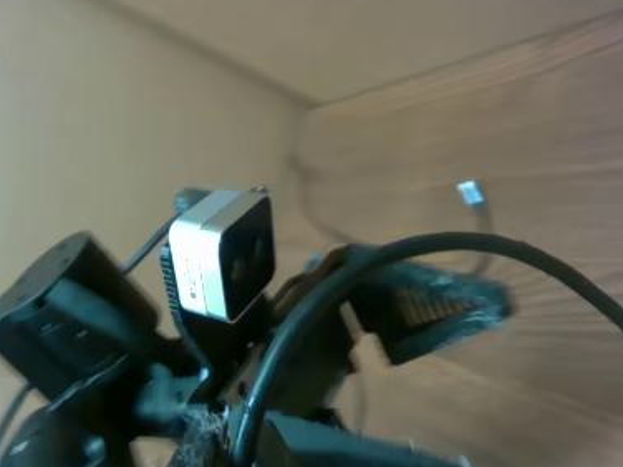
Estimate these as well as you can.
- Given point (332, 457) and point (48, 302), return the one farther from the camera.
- Looks like point (48, 302).
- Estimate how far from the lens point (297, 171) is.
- Somewhere near 103.0 cm.
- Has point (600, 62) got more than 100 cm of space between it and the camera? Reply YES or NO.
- NO
